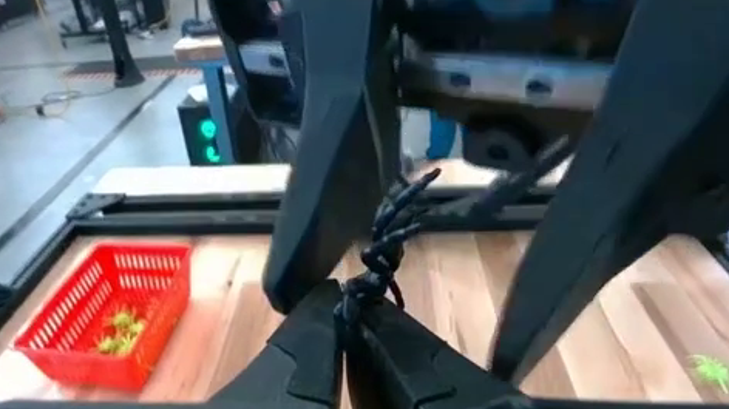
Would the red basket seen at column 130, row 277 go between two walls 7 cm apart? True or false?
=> False.
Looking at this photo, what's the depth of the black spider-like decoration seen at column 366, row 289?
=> 9.8 cm.
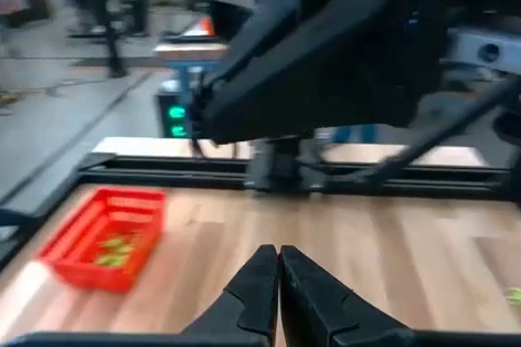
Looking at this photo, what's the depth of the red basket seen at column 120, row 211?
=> 53.9 cm.
